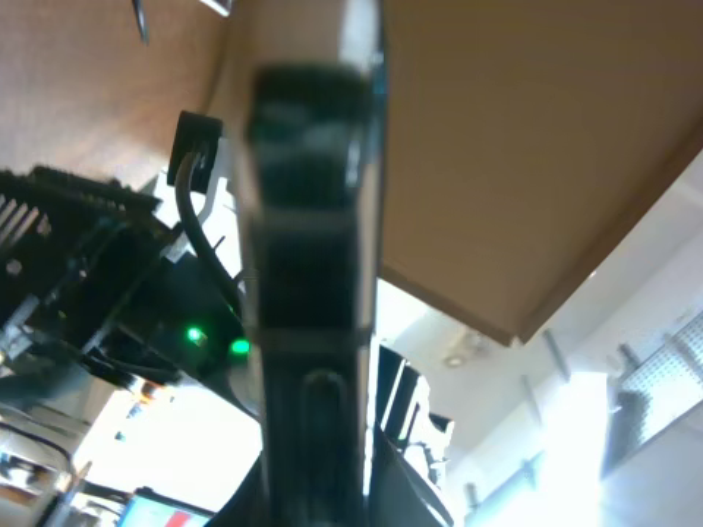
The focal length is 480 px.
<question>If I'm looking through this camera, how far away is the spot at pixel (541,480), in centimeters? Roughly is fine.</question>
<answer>311 centimeters.</answer>
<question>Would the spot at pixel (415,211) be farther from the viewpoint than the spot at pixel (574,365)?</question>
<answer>No.</answer>
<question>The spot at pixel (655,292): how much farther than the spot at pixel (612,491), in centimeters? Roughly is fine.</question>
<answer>59 centimeters.</answer>
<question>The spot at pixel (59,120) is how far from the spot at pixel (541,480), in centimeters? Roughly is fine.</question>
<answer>346 centimeters.</answer>
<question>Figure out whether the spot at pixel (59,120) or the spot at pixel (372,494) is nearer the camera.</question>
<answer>The spot at pixel (372,494).</answer>
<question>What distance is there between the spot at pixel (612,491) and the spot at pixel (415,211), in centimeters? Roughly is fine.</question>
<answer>207 centimeters.</answer>
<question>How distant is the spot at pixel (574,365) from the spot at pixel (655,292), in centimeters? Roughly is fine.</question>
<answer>66 centimeters.</answer>
